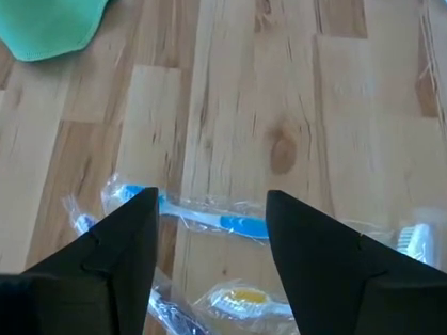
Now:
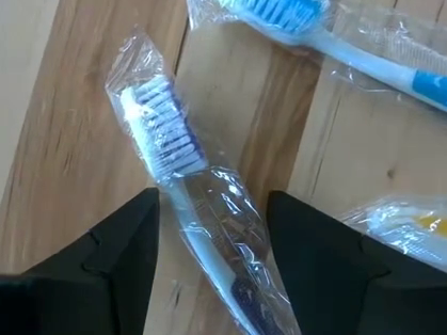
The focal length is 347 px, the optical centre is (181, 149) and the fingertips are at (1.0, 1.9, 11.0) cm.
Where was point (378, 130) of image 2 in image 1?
[212, 250]
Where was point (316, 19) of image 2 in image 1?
[168, 202]
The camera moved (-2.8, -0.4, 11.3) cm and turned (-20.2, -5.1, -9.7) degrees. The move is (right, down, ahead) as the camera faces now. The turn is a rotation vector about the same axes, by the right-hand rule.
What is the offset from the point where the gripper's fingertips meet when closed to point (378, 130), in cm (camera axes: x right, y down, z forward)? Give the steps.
Same point in image 1: (212, 250)
Lens distortion: small
Corrected for the turn = (212, 250) rotated by (20.2, 5.1, 9.7) degrees = (235, 132)
Shift in x = 235 - 378 = -143 px
Pixels from centre = 235 - 181 = 54 px
Depth = (focal length × move right - pixels from centre × move ahead) / shift = (347 × (-2.8) - 54 × 11.3) / (-143) = (-971.6 - 610.2) / (-143) = -1581.8 / (-143) = 11.1 cm
Right of the camera = (x - centre x) × depth / focal length = (378 - 181) × 11.1 / 347 = 6.3 cm
Down from the camera = (y - centre y) × depth / focal length = (130 - 149) × 11.1 / 347 = -0.6 cm
From the fingertips = (right, down, depth) - fingertips = (6.3, -0.6, 11.1) - (1.0, 1.9, 11.0) = (5.3, -2.5, 0.1) cm
Is that point where the fingertips would close? no
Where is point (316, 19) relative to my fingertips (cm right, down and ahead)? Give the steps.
Same point in image 1: (168, 202)
Lens distortion: small
Corrected for the turn = (168, 202) rotated by (20.2, 5.1, 9.7) degrees = (201, 78)
Shift in x = 201 - 316 = -115 px
Pixels from centre = 201 - 181 = 20 px
Depth = (focal length × move right - pixels from centre × move ahead) / shift = (347 × (-2.8) - 20 × 11.3) / (-115) = (-971.6 - 226) / (-115) = -1197.6 / (-115) = 10.4 cm
Right of the camera = (x - centre x) × depth / focal length = (316 - 181) × 10.4 / 347 = 4.0 cm
Down from the camera = (y - centre y) × depth / focal length = (19 - 149) × 10.4 / 347 = -3.9 cm
From the fingertips = (right, down, depth) - fingertips = (4.0, -3.9, 10.4) - (1.0, 1.9, 11.0) = (3.0, -5.8, -0.6) cm
Is that point where the fingertips would close? no
